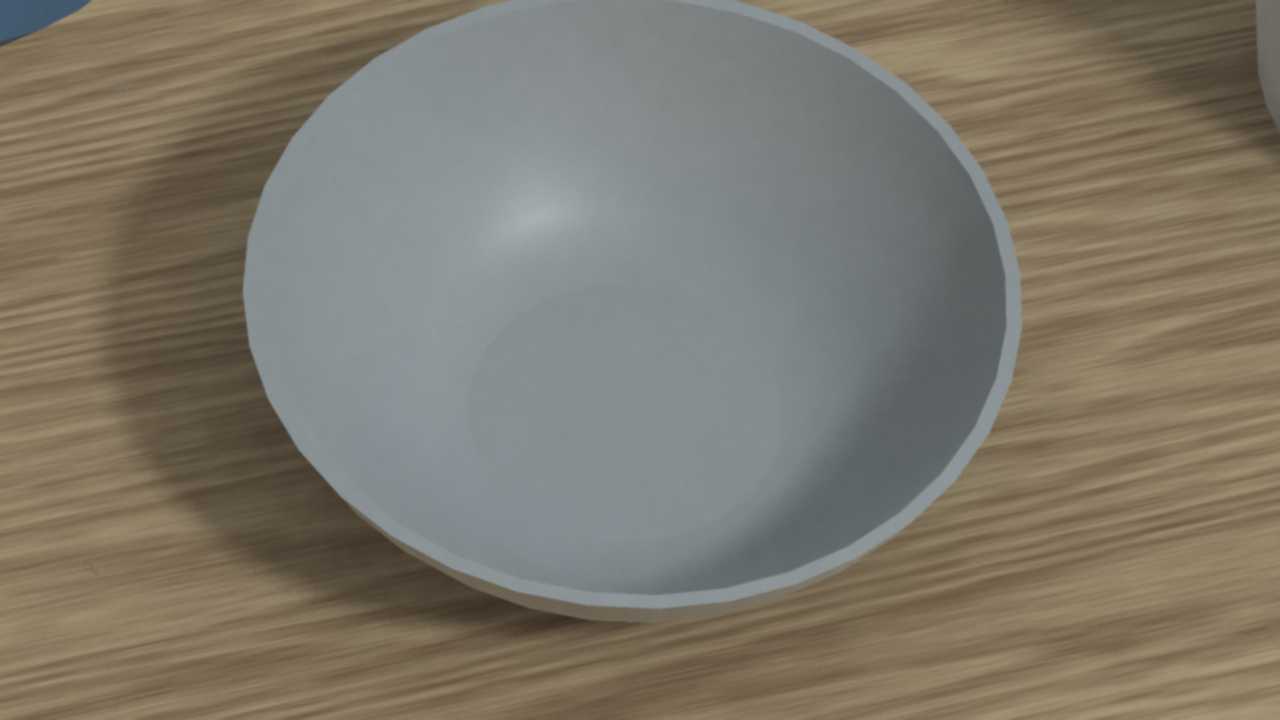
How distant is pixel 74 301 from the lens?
39.11 inches

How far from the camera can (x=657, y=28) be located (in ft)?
3.249

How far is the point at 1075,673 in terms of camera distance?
950 mm

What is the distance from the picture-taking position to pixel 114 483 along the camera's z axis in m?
0.967

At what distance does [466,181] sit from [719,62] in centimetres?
5.7

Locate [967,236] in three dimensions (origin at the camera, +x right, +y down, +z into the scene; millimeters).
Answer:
(65, -25, 964)

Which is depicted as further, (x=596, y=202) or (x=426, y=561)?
(x=596, y=202)

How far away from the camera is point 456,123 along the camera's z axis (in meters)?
0.989

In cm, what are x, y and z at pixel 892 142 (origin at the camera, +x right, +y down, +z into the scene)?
(5.1, -4.4, 97.9)

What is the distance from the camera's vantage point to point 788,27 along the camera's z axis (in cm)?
98.4

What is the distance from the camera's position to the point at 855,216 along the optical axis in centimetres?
98.7

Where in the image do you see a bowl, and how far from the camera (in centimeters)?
(632, 303), 99.4 centimeters

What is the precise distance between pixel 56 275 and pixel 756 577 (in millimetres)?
165

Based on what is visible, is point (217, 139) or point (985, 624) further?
point (217, 139)

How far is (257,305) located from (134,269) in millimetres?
70

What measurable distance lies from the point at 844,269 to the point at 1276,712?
128 mm

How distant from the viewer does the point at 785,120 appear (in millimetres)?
992
